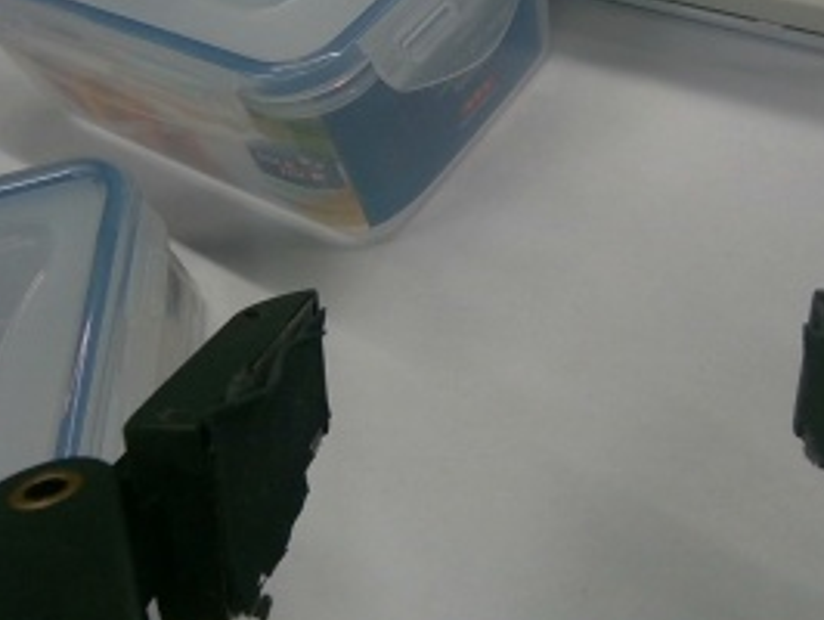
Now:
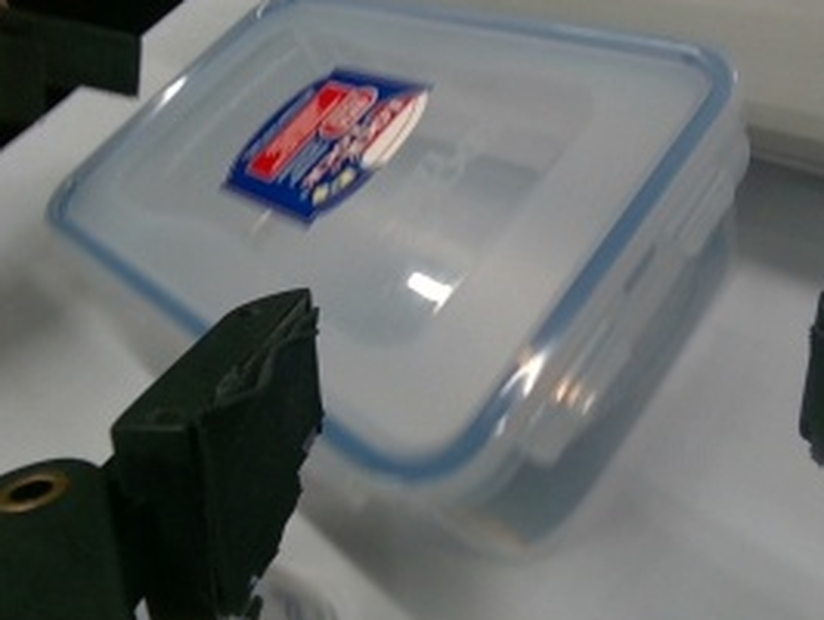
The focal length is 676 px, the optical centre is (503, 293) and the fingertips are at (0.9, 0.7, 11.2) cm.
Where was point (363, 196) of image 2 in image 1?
out of view
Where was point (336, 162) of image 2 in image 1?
out of view
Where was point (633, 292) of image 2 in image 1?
out of view
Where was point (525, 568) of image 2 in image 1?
[366, 250]
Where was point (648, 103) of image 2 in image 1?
out of view
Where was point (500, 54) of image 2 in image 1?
out of view
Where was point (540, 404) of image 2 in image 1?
[388, 43]
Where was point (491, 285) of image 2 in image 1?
out of view
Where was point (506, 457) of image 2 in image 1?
[363, 68]
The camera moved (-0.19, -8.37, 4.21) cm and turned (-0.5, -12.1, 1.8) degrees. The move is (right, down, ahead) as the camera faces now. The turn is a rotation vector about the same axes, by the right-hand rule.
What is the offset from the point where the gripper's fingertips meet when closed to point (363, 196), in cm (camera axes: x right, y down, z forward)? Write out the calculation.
Same point in image 1: out of view, so can't triangulate
Depth by eye: about 16.2 cm
Right of the camera = (x - centre x) * depth / focal length = (363 - 503) * 16.2 / 676 = -3.4 cm
Down from the camera = (y - centre y) * depth / focal length = (196 - 293) * 16.2 / 676 = -2.3 cm
Offset = (right, down, depth) - fingertips = (-3.4, -2.3, 16.2) - (0.9, 0.7, 11.2) = (-4.3, -3.0, 5.0) cm
Between the fingers? no
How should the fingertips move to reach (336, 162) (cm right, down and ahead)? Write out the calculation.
Same point in image 1: out of view, so can't triangulate
Depth by eye: about 17.4 cm
Right of the camera = (x - centre x) * depth / focal length = (336 - 503) * 17.4 / 676 = -4.3 cm
Down from the camera = (y - centre y) * depth / focal length = (162 - 293) * 17.4 / 676 = -3.4 cm
Offset = (right, down, depth) - fingertips = (-4.3, -3.4, 17.4) - (0.9, 0.7, 11.2) = (-5.2, -4.1, 6.2) cm
Between the fingers? no
